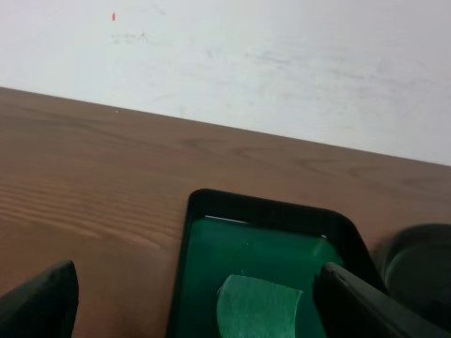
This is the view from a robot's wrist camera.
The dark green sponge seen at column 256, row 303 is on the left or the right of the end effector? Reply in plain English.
Right, I think.
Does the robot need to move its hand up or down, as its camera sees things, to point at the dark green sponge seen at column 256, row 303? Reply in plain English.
Shift down, then it points at the dark green sponge seen at column 256, row 303.
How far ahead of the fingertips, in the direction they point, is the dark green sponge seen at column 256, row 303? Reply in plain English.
Looks like 10.3 cm.
